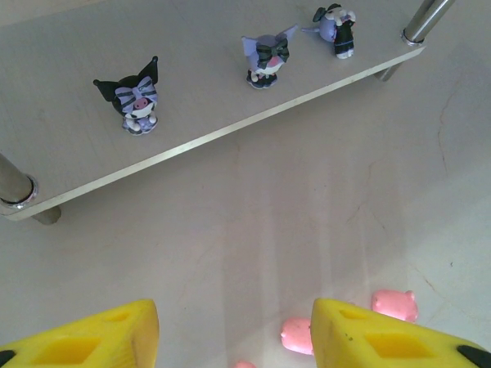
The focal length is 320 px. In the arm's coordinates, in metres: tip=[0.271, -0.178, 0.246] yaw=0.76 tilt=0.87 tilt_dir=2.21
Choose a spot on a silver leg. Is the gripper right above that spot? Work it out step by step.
Silver leg: pixel (424, 26)
Going straight down, the gripper lands at: (200, 329)
Error right in the picture ≈ 0.242 m
Error up in the picture ≈ 0.319 m
Picture right, in the arm's axes = (cos(yaw), sin(yaw)) = (cos(0.76), sin(0.76)) = (0.725, 0.689)
Picture up, in the arm's axes = (-sin(yaw), cos(yaw)) = (-0.689, 0.725)
Move = error right · picture right + error up · picture up = 0.242 · (0.725, 0.689) + 0.319 · (-0.689, 0.725) = (-0.044, 0.398) m
Goal = tip + move = (0.271, -0.178) + (-0.044, 0.398) = (0.227, 0.220) m
Length of the move = √((-0.044)² + 0.398²) = 0.400 m
Lined up (within 0.02 m)? 0.400 ≥ 0.02, so no
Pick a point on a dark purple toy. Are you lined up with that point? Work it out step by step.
Dark purple toy: pixel (133, 96)
Going straight down, the gripper lands at: (200, 329)
Error right in the picture ≈ -0.062 m
Error up in the picture ≈ 0.165 m
Picture right, in the arm's axes = (cos(yaw), sin(yaw)) = (cos(0.76), sin(0.76)) = (0.725, 0.689)
Picture up, in the arm's axes = (-sin(yaw), cos(yaw)) = (-0.689, 0.725)
Move = error right · picture right + error up · picture up = -0.062 · (0.725, 0.689) + 0.165 · (-0.689, 0.725) = (-0.159, 0.077) m
Goal = tip + move = (0.271, -0.178) + (-0.159, 0.077) = (0.112, -0.101) m
Length of the move = √((-0.159)² + 0.077²) = 0.177 m
Lined up (within 0.02 m)? 0.177 ≥ 0.02, so no
